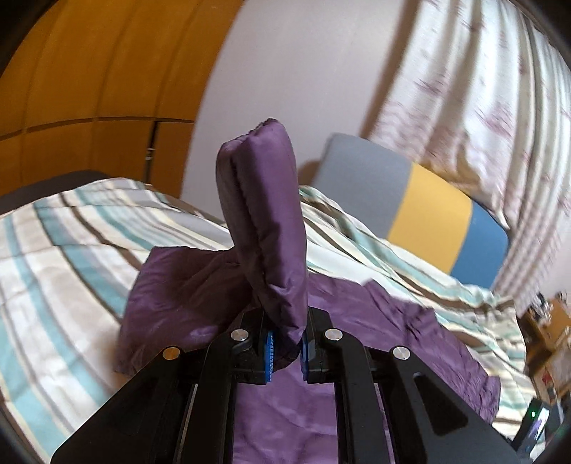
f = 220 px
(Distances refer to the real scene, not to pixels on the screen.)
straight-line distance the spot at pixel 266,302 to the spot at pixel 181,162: 62.8 in
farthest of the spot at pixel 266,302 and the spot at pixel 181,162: the spot at pixel 181,162
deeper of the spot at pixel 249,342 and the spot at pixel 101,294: the spot at pixel 101,294
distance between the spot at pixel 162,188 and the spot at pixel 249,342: 60.4 in
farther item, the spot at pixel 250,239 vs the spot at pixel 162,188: the spot at pixel 162,188
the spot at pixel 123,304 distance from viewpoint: 8.7 in
